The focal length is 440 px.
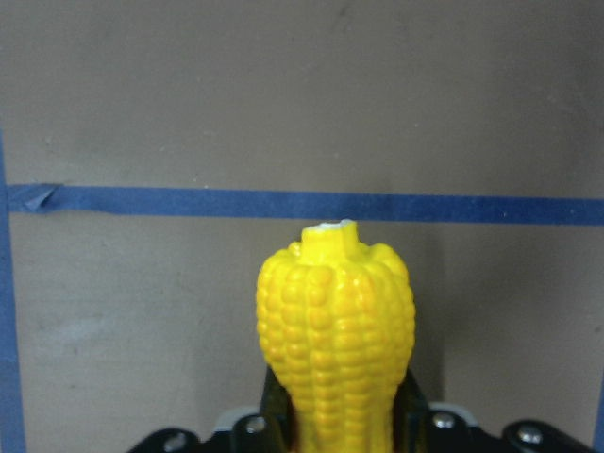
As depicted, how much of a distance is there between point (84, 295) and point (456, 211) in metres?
0.141

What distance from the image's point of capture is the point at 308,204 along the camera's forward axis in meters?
0.159

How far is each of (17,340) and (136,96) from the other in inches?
4.04

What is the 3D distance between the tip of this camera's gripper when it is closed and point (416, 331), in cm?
3.7

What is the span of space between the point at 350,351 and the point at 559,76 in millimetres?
121

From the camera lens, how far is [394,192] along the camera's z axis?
159 millimetres

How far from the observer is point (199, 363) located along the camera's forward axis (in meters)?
0.168

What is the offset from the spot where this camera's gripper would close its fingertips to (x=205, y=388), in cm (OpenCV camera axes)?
(-5.0, 0.4, 0.9)

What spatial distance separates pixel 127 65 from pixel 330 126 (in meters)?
0.073

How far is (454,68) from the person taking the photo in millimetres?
152

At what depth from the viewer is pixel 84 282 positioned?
16.2 cm

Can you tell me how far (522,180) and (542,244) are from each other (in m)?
0.026

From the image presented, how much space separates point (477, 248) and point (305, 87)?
0.282ft

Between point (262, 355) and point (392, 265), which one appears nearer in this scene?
point (392, 265)

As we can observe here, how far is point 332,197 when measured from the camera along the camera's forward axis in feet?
0.521

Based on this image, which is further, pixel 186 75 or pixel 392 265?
pixel 186 75

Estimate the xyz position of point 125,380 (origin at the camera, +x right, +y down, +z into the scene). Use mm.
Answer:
(-68, 59, 169)

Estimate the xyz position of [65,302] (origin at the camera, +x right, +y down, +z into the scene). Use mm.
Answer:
(-89, 28, 163)

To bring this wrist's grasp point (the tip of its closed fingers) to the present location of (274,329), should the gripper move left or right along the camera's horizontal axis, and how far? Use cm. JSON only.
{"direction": "left", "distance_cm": 2.1}

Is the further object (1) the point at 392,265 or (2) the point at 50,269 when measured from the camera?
(2) the point at 50,269

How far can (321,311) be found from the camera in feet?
0.389

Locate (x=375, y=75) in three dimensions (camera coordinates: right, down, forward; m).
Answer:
(0.025, -0.053, 0.152)

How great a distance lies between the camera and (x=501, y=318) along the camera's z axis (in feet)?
0.548

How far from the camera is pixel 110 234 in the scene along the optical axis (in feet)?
0.524

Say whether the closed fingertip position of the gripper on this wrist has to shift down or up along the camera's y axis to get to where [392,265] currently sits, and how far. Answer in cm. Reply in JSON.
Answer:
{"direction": "up", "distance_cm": 4.7}
